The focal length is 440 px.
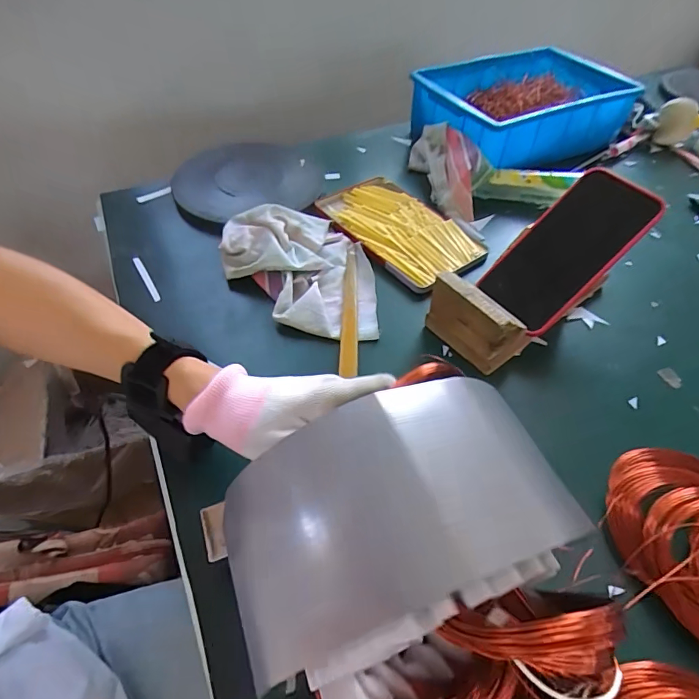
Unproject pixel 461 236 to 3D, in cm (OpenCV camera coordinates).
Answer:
(13.6, -13.6, 53.6)

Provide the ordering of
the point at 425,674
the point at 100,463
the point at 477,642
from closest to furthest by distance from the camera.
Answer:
the point at 477,642
the point at 425,674
the point at 100,463

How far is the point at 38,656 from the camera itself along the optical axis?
36.5cm

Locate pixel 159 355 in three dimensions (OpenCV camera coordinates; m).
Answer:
(-0.125, 0.004, 0.293)

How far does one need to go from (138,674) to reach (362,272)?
0.453m

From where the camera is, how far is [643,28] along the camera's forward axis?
1.269 metres

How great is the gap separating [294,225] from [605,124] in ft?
1.656

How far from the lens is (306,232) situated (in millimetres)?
511

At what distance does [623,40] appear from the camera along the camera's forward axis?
1.278m

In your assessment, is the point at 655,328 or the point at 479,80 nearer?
the point at 655,328

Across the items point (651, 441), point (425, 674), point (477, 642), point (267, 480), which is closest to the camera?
point (477, 642)

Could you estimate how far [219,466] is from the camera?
0.342m

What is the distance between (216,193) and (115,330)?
30.5 centimetres

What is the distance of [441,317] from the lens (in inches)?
16.60

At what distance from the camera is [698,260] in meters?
0.521

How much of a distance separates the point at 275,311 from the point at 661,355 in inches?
14.94

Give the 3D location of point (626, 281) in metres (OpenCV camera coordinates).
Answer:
(0.311, -0.077, 0.499)

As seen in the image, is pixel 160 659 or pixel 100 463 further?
pixel 100 463

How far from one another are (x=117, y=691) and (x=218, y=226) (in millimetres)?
453

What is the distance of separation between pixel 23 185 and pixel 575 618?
1.068 metres

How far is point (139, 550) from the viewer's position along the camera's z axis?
1.739 feet

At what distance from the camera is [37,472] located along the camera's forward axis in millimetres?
643

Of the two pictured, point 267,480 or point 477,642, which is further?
point 267,480
